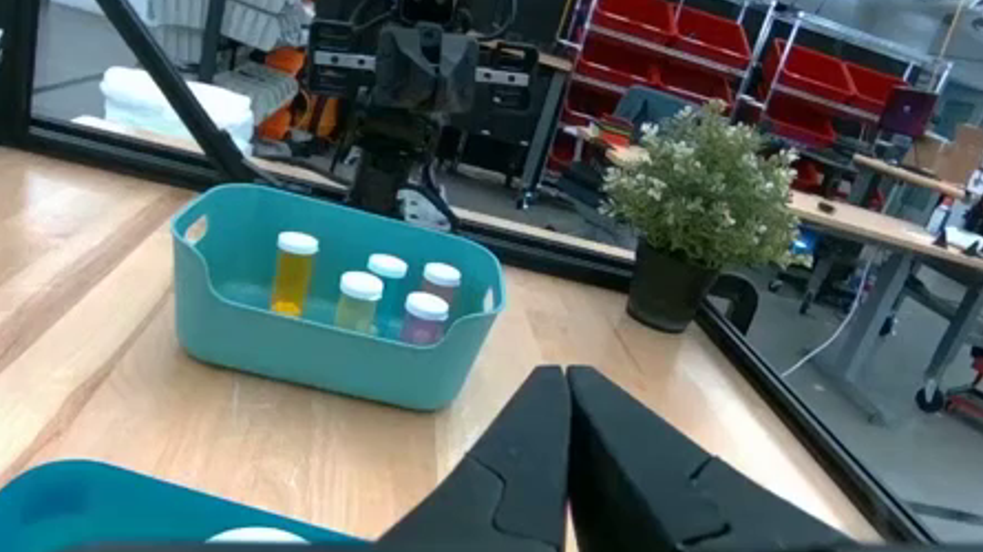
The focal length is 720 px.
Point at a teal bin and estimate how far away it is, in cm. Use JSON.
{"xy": [239, 336], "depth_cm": 41.0}
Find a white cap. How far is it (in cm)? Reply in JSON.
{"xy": [299, 243], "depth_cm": 47.8}
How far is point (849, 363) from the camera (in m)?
3.22
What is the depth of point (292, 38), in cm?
276.8
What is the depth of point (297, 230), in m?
0.53
